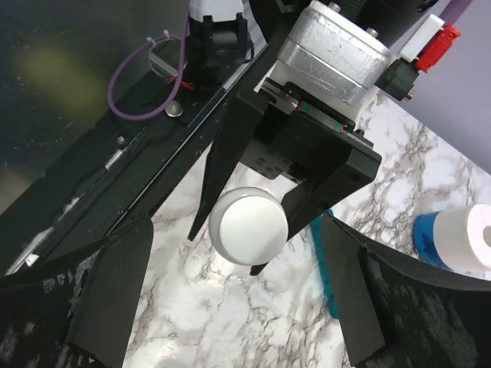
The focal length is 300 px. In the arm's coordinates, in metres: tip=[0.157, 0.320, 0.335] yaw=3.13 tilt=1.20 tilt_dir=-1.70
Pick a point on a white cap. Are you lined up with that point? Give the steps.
White cap: at (248, 225)
Spot straight below the gripper: (226, 231)
Offset right in the picture ≈ 0.012 m
Offset up in the picture ≈ 0.003 m
Picture right, in the arm's axes = (cos(yaw), sin(yaw)) = (cos(3.13), sin(3.13)) = (-1.000, 0.012)
Picture up, in the arm's axes = (-sin(yaw), cos(yaw)) = (-0.012, -1.000)
Move = offset right × picture right + offset up × picture up = 0.012 × (-1.000, 0.012) + 0.003 × (-0.012, -1.000) = (-0.012, -0.003) m
Goal = tip + move = (0.157, 0.320) + (-0.012, -0.003) = (0.145, 0.317) m
Distance to move = √((-0.012)² + (-0.003)²) = 0.012 m
Lined up (within 0.02 m)? 0.012 < 0.02, so yes
